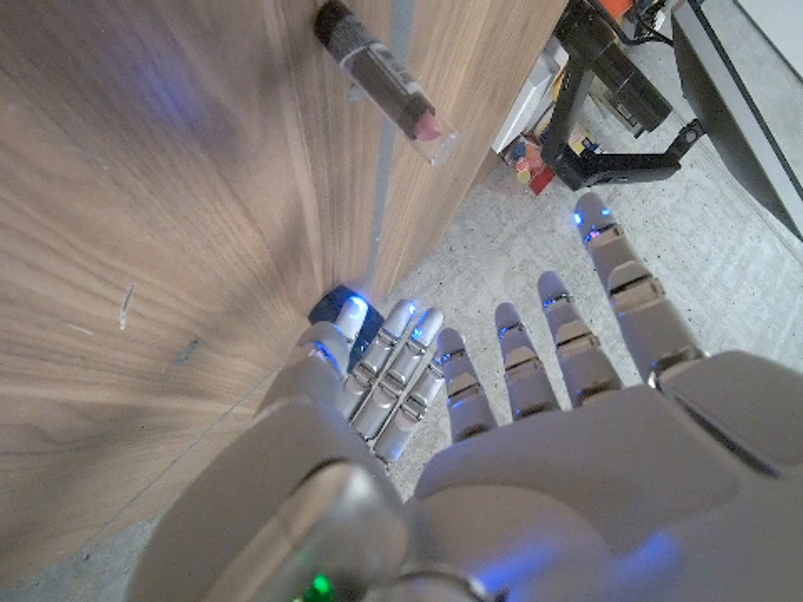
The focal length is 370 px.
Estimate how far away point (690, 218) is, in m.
1.221
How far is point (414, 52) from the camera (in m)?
0.223
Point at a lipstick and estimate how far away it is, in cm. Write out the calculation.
Position in the image: (385, 81)
Opposite edges: (368, 96), (404, 63)
Size in pixels = sqrt((404 - 368)^2 + (96 - 63)^2) = 49 px
Physical size: about 2.1 cm
Distance = focal length * physical size / size in pixels = 370 * 2.1 / 49 = 15.9 cm
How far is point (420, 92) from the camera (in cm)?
16.4
